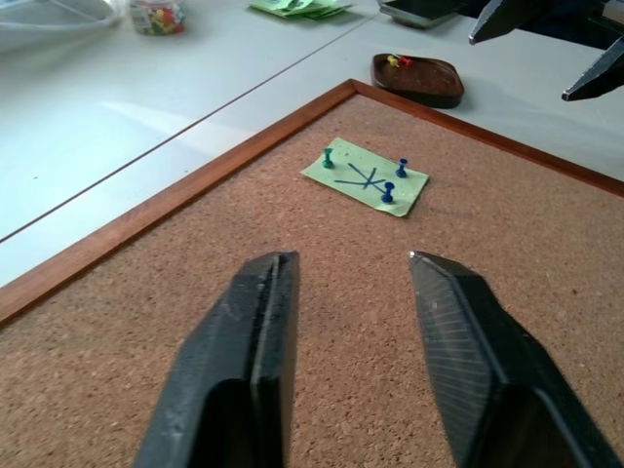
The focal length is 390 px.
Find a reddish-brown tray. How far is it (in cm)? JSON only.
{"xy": [429, 96], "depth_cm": 35.4}
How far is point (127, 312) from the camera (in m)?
0.177
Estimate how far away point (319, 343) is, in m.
0.174
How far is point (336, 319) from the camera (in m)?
0.183
